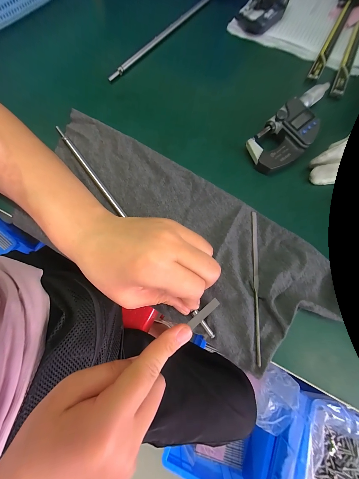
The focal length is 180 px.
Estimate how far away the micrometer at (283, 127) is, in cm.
21.6
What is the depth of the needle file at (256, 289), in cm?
17.2
